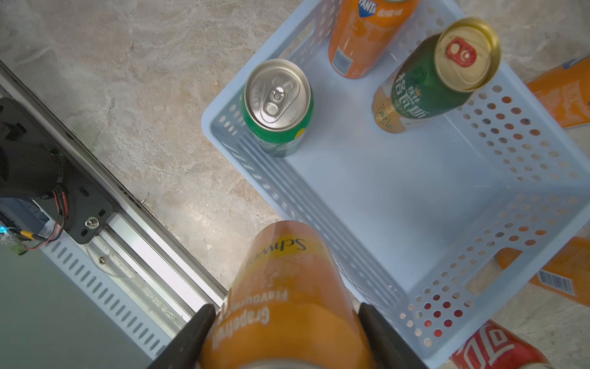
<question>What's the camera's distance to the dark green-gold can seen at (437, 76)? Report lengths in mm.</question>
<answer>171</answer>
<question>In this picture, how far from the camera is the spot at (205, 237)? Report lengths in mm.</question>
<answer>292</answer>
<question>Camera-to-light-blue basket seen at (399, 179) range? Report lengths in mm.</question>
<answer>286</answer>
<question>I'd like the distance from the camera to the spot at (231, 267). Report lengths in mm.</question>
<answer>293</answer>
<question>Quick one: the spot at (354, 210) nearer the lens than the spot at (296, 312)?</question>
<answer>no</answer>
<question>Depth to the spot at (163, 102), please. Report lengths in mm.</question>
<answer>285</answer>
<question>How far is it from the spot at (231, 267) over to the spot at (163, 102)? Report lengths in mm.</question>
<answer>234</answer>
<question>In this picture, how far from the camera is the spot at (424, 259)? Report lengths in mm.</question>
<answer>288</answer>
